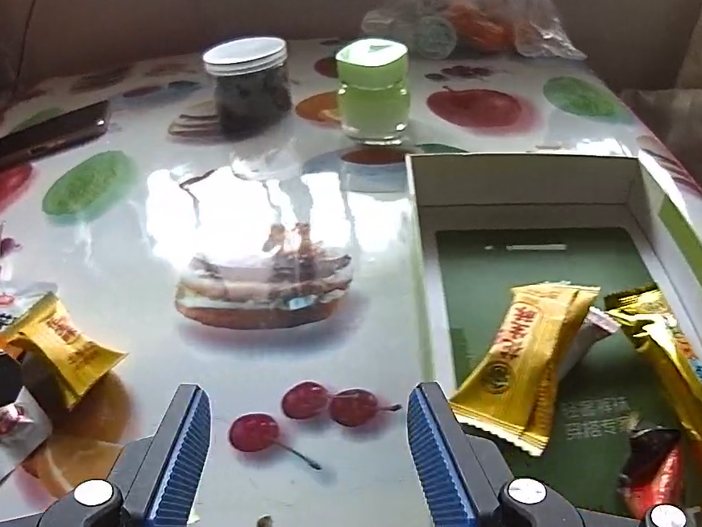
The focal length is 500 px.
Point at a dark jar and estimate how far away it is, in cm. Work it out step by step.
Position in the image: (249, 85)
Edge pixels: (213, 96), (287, 77)
Size in the image = √((287 − 213)² + (96 − 77)²) = 76 px
Physical size ≈ 6.4 cm
Distance from the camera = focal length × physical size ÷ size in the image = 500 × 6.4 ÷ 76 = 42.1 cm
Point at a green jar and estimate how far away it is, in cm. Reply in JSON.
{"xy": [371, 89], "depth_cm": 33.4}
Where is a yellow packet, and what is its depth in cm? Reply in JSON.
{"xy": [525, 364], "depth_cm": 15.6}
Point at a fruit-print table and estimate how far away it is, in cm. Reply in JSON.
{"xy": [162, 235], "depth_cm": 30.3}
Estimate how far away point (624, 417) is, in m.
0.167
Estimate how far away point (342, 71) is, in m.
0.339
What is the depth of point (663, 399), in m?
0.167
